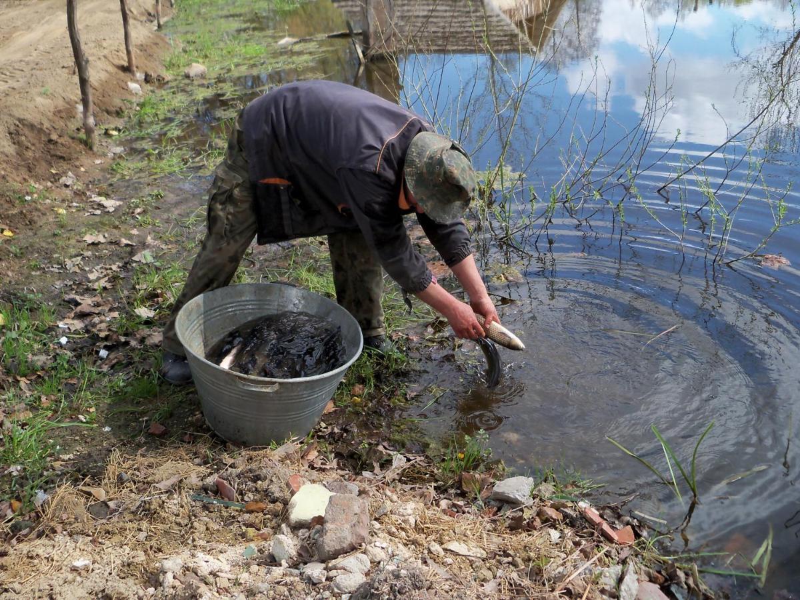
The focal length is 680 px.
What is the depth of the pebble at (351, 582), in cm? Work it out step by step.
Endpoints: (332, 585), (366, 580)
Actual size: about 12.7 cm
Size in pixels = sqrt((366 - 332)^2 + (585 - 580)^2) = 34 px
Depth = focal length * actual size / size in pixels = 680 * 12.7 / 34 = 254.0 cm
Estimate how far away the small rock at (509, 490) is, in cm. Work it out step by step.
Endpoints: (491, 490), (532, 490)
Actual size: about 20.3 cm
Size in pixels = 532 - 491 = 41 px
Depth = focal length * actual size / size in pixels = 680 * 20.3 / 41 = 336.7 cm
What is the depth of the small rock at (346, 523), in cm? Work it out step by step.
Endpoints: (335, 493), (334, 558)
Actual size: about 26.0 cm
Size in pixels = sqrt((335 - 334)^2 + (558 - 493)^2) = 65 px
Depth = focal length * actual size / size in pixels = 680 * 26.0 / 65 = 272.0 cm
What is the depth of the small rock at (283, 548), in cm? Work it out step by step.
Endpoints: (279, 534), (279, 563)
Actual size: about 11.8 cm
Size in pixels = 563 - 534 = 29 px
Depth = focal length * actual size / size in pixels = 680 * 11.8 / 29 = 276.7 cm
